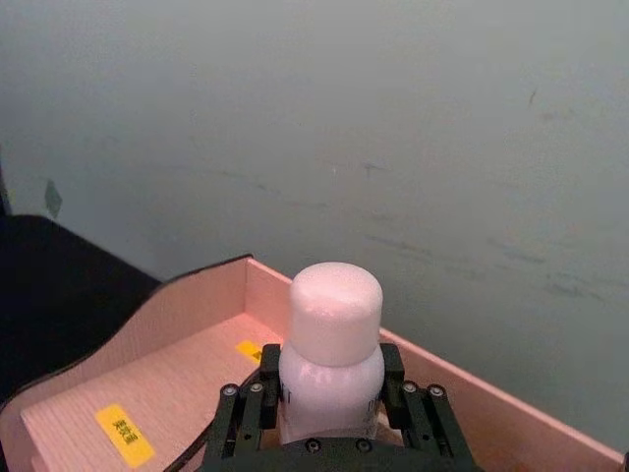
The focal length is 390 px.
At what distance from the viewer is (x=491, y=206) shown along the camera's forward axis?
0.278m

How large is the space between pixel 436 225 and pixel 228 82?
0.247 m

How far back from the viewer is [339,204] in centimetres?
35.2

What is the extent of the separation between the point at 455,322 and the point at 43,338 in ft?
1.392

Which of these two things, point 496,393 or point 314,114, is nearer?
point 496,393

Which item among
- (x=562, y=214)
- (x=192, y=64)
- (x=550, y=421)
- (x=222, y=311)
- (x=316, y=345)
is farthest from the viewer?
(x=192, y=64)

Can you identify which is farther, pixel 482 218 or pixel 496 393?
pixel 482 218

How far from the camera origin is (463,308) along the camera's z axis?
311mm

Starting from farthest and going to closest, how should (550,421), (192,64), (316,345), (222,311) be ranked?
(192,64)
(222,311)
(550,421)
(316,345)

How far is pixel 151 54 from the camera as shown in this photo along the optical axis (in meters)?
0.440

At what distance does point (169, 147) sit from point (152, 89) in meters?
0.068

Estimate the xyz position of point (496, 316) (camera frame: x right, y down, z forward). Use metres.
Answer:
(0.143, 0.062, 0.298)

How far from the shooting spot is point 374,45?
0.960 feet

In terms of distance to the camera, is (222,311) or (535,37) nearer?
(535,37)

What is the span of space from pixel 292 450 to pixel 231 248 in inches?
14.49

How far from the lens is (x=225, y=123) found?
1.330 feet

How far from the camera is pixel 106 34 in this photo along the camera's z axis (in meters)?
0.478

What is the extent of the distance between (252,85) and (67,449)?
0.317m

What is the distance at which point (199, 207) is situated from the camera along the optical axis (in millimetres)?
470

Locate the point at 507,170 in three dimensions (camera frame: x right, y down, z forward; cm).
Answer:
(13.5, -4.5, 26.6)

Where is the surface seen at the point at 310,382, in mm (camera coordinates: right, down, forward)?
(-1, 51, 135)

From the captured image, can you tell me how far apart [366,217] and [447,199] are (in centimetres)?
7.3

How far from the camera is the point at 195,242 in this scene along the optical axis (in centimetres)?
49.3
